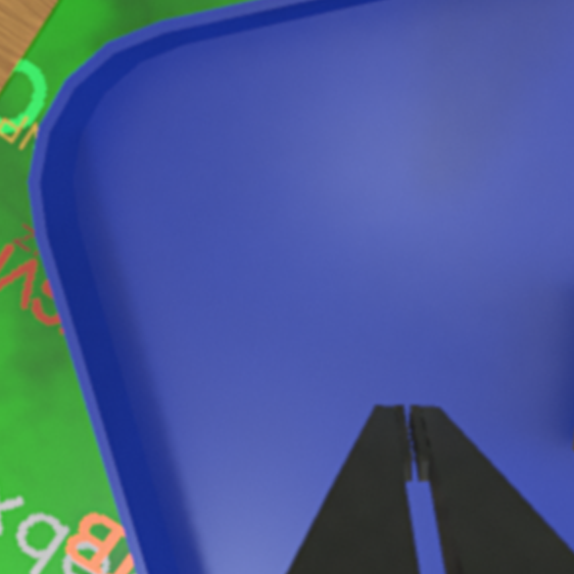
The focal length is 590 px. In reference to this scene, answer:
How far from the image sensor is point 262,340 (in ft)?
0.49

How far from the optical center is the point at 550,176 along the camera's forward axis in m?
0.13

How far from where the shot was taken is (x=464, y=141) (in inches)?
5.22

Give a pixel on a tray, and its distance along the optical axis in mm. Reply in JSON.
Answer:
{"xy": [489, 221], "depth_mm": 137}

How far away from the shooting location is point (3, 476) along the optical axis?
6.69 inches

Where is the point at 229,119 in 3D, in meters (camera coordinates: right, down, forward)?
(-0.013, -0.040, 0.138)

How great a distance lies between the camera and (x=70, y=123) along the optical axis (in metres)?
0.13

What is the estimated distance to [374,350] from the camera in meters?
0.15

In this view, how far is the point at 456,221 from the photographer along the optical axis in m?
0.14

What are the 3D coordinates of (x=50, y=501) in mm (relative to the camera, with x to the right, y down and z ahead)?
(-59, 54, 170)

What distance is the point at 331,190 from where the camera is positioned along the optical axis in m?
0.14
